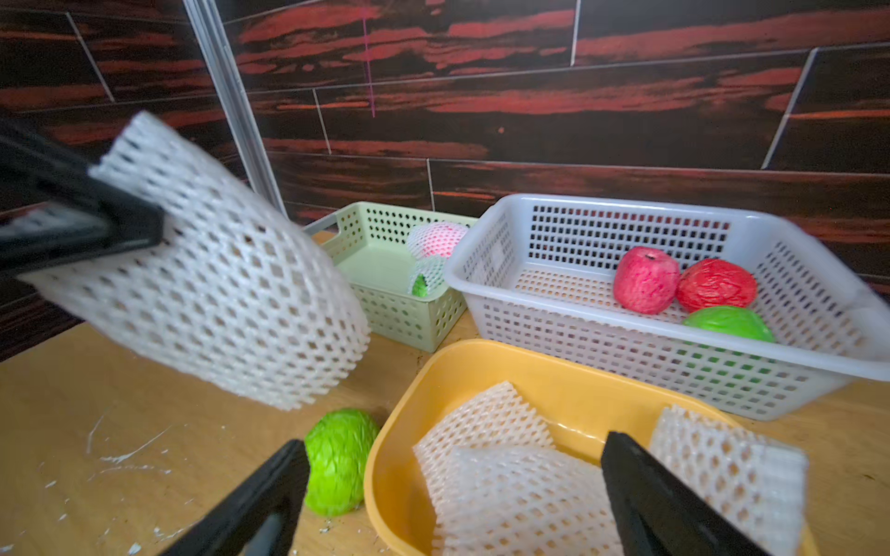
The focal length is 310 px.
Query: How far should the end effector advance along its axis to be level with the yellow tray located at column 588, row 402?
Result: Estimated 13.9 cm.
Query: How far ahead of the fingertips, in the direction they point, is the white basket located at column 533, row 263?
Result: I'd say 40.7 cm.
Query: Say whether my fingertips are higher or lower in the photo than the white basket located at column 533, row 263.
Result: In the photo, the fingertips appear lower than the white basket located at column 533, row 263.
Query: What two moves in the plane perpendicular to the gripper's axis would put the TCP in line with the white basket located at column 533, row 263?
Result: You'd move 13.3 cm to the right and 12.5 cm down.
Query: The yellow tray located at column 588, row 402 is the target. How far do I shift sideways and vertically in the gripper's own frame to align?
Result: The in-plane displacement from the gripper axis to the yellow tray located at column 588, row 402 amounts to 12.1 cm to the right and 13.0 cm down.
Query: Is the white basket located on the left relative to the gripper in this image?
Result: No.
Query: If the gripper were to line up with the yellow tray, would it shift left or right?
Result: Right, I think.
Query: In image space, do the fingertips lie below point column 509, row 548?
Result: No.
